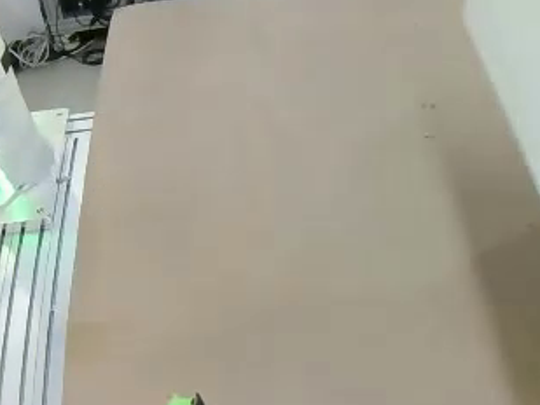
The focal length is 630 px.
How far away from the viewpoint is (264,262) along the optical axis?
0.614 m

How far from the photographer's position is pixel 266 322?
0.568m

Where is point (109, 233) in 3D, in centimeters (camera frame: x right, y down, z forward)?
(-17.2, 3.2, 65.0)

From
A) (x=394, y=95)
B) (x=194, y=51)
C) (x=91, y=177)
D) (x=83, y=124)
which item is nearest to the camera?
(x=91, y=177)

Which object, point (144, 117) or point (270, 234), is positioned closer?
point (270, 234)

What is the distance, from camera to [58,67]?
7.640 ft

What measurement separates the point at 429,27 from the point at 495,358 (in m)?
0.538

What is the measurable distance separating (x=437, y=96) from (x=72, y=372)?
544mm

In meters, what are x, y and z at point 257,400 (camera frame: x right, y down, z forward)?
(-0.012, 0.170, 0.516)

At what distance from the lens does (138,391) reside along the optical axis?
527mm

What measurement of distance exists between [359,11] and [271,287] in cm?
50.8

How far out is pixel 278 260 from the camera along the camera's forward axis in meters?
0.613

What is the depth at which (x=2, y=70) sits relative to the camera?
2.521ft

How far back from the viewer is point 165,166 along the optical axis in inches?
27.99

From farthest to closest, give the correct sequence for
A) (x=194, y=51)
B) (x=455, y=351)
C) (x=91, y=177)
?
(x=194, y=51), (x=91, y=177), (x=455, y=351)

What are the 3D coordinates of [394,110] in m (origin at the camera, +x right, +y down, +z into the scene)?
(0.153, -0.114, 0.755)

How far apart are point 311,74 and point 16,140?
42.4 cm

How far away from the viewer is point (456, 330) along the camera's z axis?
54.8 cm

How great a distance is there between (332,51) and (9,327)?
0.566 m

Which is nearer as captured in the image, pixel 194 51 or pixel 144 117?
pixel 144 117

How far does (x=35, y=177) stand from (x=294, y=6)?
18.38 inches

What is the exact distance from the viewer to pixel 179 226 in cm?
65.1

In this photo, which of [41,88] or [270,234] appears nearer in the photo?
[270,234]
